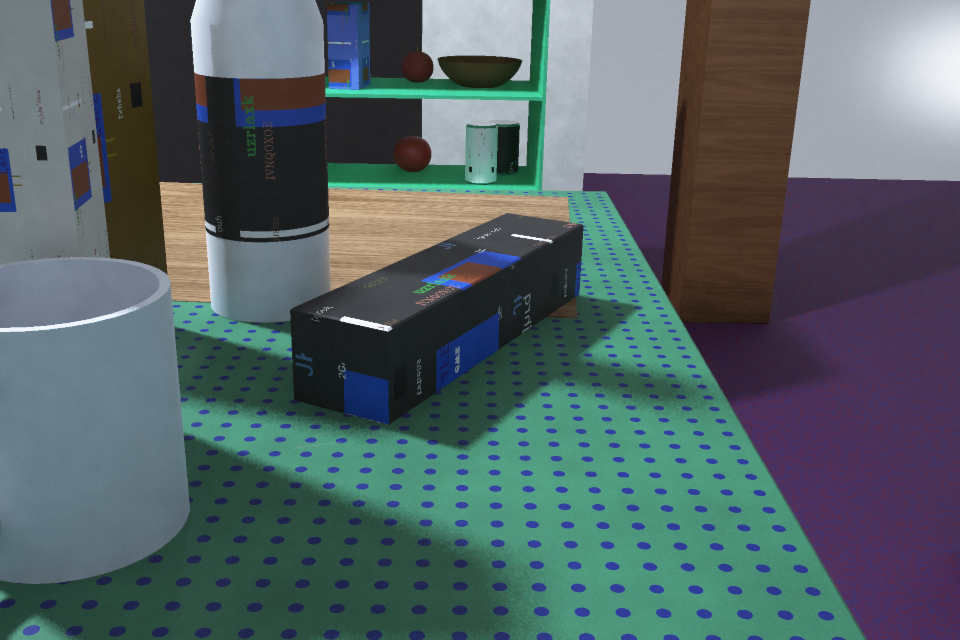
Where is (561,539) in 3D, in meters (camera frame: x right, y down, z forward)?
(0.025, 0.068, 0.307)

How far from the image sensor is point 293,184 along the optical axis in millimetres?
464

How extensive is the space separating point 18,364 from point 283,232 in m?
0.220

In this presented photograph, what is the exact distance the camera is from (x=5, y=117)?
1.022 ft

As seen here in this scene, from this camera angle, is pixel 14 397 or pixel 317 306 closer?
pixel 14 397

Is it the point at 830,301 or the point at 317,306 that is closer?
the point at 317,306

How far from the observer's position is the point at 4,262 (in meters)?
0.327

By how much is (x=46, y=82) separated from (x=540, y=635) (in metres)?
0.222

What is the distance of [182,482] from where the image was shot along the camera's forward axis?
0.307m

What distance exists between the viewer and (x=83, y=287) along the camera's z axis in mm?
317

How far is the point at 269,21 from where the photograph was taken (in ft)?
1.430

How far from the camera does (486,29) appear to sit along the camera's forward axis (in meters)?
2.610

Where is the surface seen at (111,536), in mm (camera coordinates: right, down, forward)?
(-104, 61, 282)

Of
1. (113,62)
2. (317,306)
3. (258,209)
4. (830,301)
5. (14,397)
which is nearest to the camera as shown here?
(14,397)

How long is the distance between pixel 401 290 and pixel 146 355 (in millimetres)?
144

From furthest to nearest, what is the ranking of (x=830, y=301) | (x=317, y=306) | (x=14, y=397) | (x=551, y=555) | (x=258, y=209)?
(x=830, y=301) → (x=258, y=209) → (x=317, y=306) → (x=551, y=555) → (x=14, y=397)

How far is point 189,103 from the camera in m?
4.134

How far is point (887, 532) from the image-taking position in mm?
1923

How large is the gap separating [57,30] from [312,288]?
0.200 metres

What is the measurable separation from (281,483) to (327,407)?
0.191 ft

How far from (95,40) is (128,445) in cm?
20.0

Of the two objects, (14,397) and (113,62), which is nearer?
(14,397)

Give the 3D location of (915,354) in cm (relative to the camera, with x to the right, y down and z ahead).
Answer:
(123.1, 9.8, 281.9)
